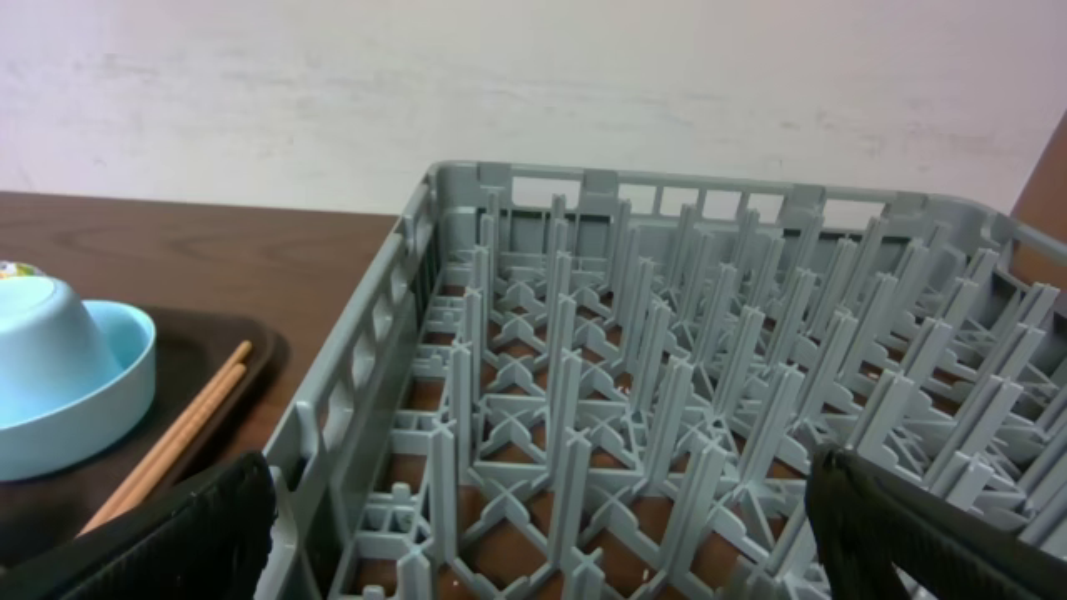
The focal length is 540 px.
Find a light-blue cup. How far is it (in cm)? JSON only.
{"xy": [60, 375], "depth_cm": 27.3}
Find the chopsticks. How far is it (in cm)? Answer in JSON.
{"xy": [175, 442], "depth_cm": 29.9}
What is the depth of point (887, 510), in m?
0.07
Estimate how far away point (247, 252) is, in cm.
51.9
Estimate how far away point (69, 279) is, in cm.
45.8
